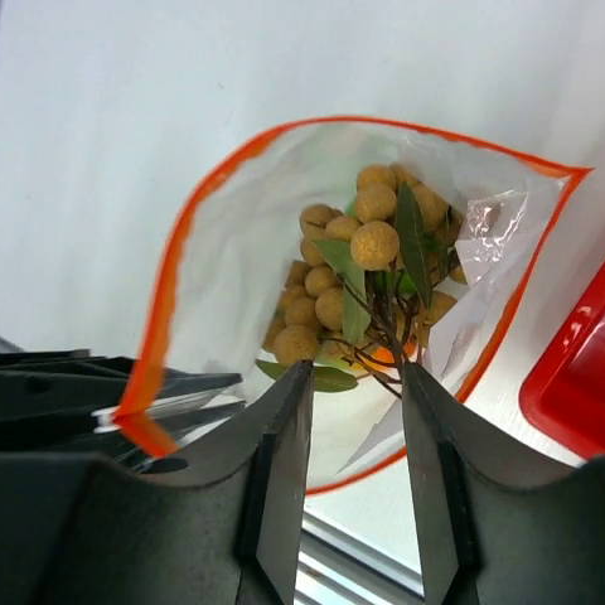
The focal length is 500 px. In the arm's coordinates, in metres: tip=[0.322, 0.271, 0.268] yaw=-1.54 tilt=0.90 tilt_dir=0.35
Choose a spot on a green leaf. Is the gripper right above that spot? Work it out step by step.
Green leaf: at (335, 251)
Where the gripper would land: (477, 321)
Offset right in the picture ≈ -0.044 m
Offset up in the picture ≈ 0.043 m
Picture right, in the arm's axes = (cos(yaw), sin(yaw)) = (cos(-1.54), sin(-1.54)) = (0.031, -1.000)
Picture up, in the arm's axes = (-sin(yaw), cos(yaw)) = (1.000, 0.031)
Move = offset right · picture right + offset up · picture up = -0.044 · (0.031, -1.000) + 0.043 · (1.000, 0.031) = (0.042, 0.045) m
New position = tip + move = (0.322, 0.271) + (0.042, 0.045) = (0.364, 0.316) m
Distance to move = √(0.042² + 0.045²) = 0.062 m
Lined up (within 0.02 m)? 0.062 ≥ 0.02, so no
